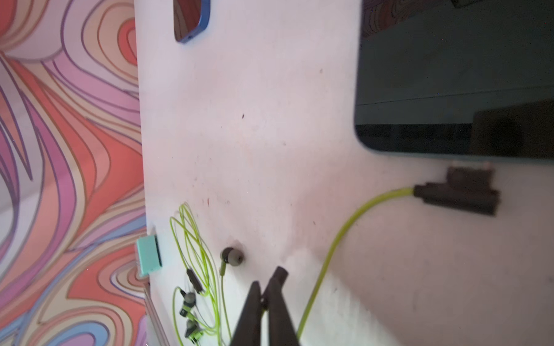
Answer this for the image: the spot at pixel 361,189 closer to the camera than the spot at pixel 128,267? Yes or no?
Yes.
How much depth separates the spot at pixel 197,305 from the spot at pixel 56,44 (m)?
That's about 0.110 metres.
Give me the direct distance from the spot at pixel 297,118 to the spot at pixel 197,305. I need it in m.
Best guess: 0.250 metres.
Which is nearest the camera out of the spot at pixel 168,114 and the spot at pixel 424,260?
The spot at pixel 424,260 is nearer the lens.
Distance of the spot at pixel 168,114 relative to the spot at pixel 56,44 (m)?
~0.310 metres
Quick one: depth of the spot at pixel 297,118 (m)?
Maybe 0.116 metres.
Estimate the distance that separates the spot at pixel 424,260 and the spot at pixel 128,267. I need it in m.
About 0.600 metres apart.
